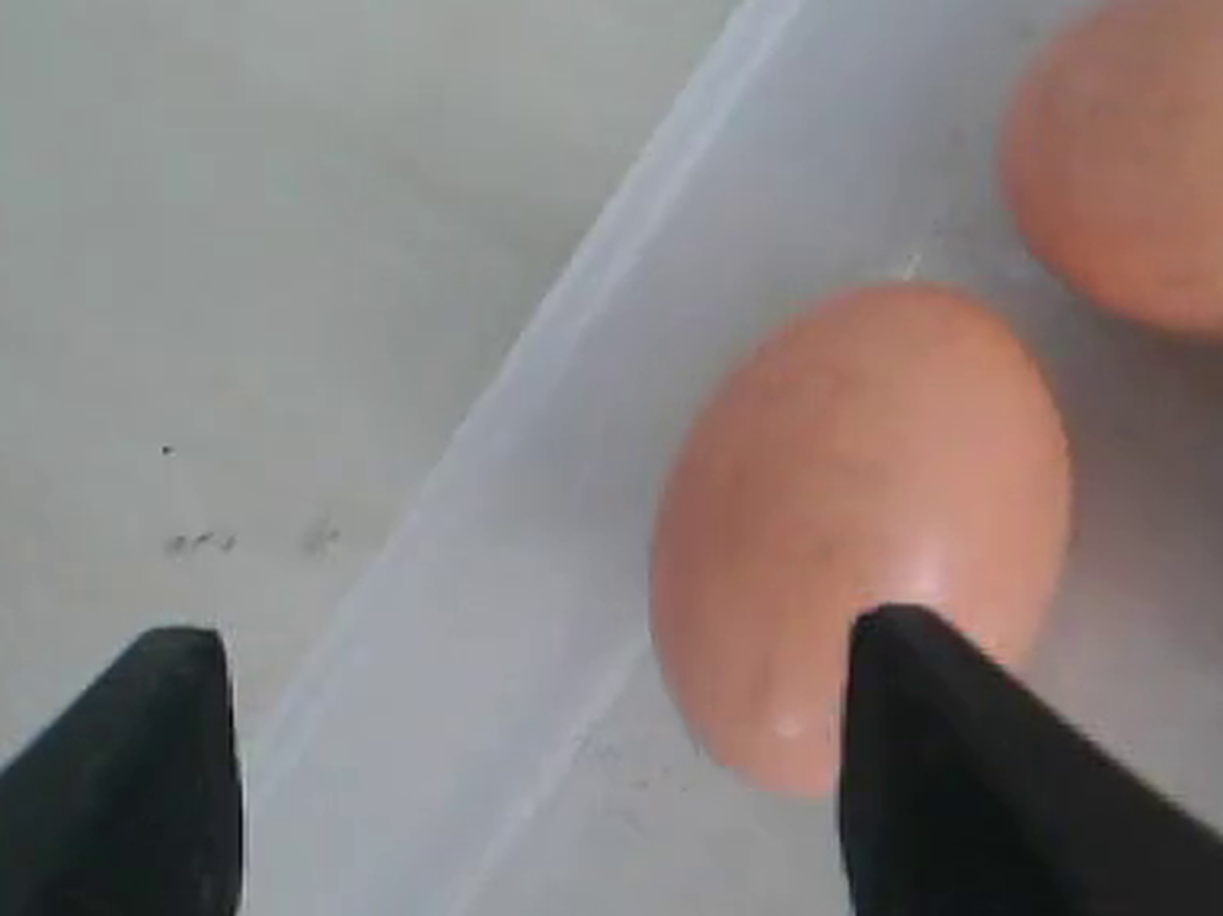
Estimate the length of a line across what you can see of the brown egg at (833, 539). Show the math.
Physical size ~ 5.0 cm
Opposite edges: (663, 658), (1048, 390)
Size in the image = sqrt((1048 - 663)**2 + (658 - 390)**2) = 469 px
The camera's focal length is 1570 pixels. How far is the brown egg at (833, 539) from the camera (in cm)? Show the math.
Depth = focal length * physical size / size in the image = 1570 * 5.0 / 469 = 16.7 cm
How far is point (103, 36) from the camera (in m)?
0.307
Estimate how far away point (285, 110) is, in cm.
27.7
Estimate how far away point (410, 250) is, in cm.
25.4
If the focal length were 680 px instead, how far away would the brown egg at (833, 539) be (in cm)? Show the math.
Depth = focal length * physical size / size in the image = 680 * 5.0 / 469 = 7.2 cm
